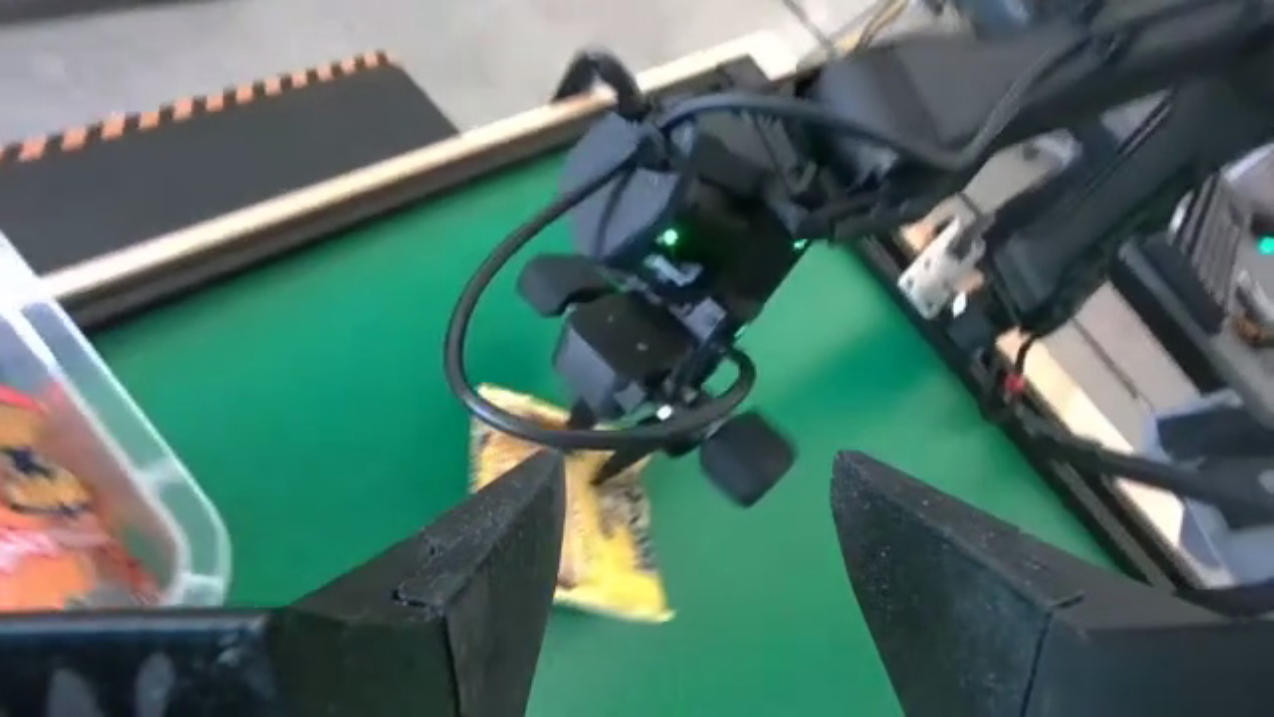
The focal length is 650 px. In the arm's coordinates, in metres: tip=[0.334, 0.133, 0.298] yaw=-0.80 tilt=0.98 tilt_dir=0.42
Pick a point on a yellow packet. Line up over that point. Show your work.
Yellow packet: at (608, 526)
Going straight down, the gripper lands at: (403, 667)
Offset right in the picture ≈ 0.091 m
Offset up in the picture ≈ 0.073 m
Picture right, in the arm's axes = (cos(yaw), sin(yaw)) = (cos(-0.80), sin(-0.80)) = (0.697, -0.717)
Picture up, in the arm's axes = (-sin(yaw), cos(yaw)) = (0.717, 0.697)
Move = offset right × picture right + offset up × picture up = 0.091 × (0.697, -0.717) + 0.073 × (0.717, 0.697) = (0.116, -0.014) m
New position = tip + move = (0.334, 0.133) + (0.116, -0.014) = (0.450, 0.119) m
Distance to move = √(0.116² + (-0.014)²) = 0.117 m
Lined up already (within 0.02 m)? 0.117 ≥ 0.02, so no
